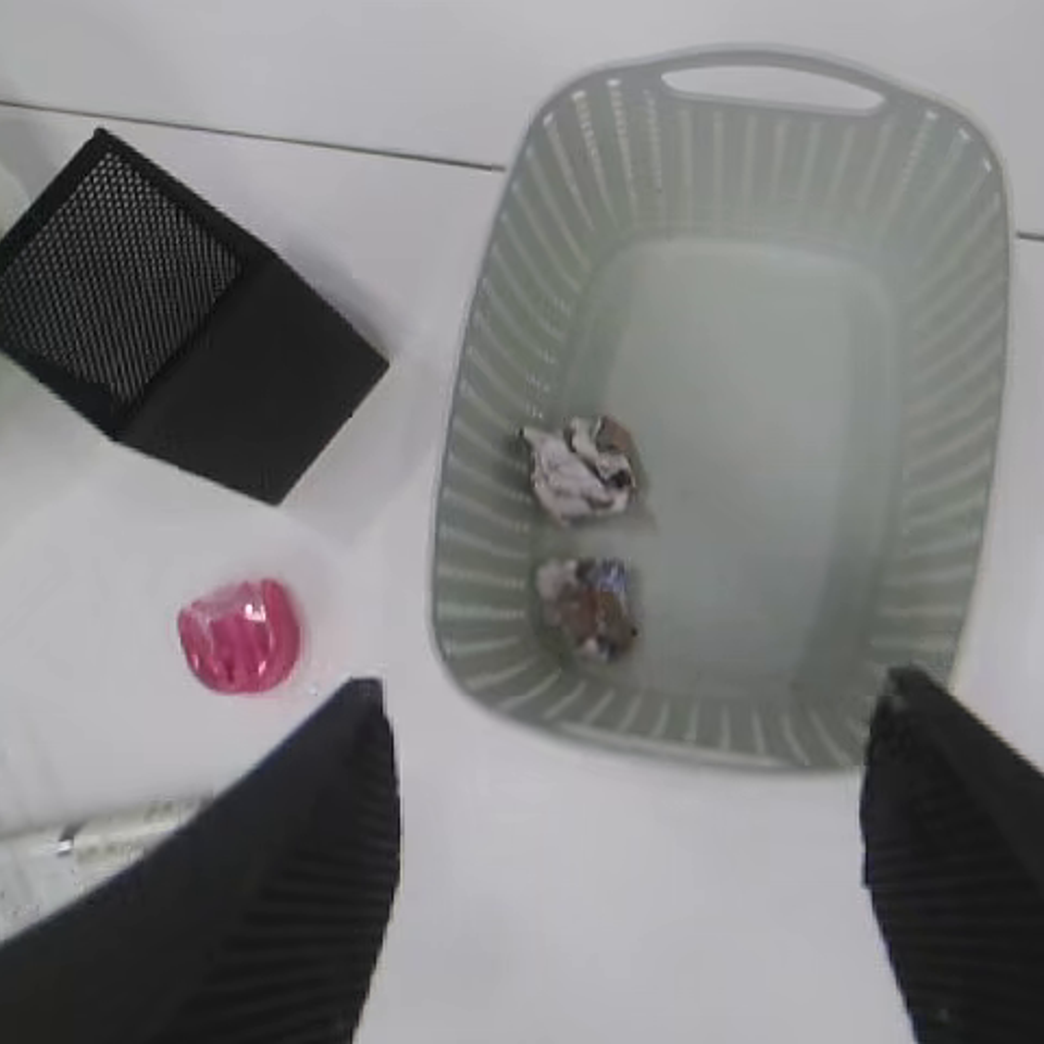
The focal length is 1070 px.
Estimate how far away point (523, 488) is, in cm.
38.0
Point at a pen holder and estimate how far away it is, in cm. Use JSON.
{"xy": [125, 292], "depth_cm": 33.4}
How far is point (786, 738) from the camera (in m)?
0.322
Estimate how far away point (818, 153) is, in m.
0.362
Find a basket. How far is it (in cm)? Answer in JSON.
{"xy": [753, 281], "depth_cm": 40.6}
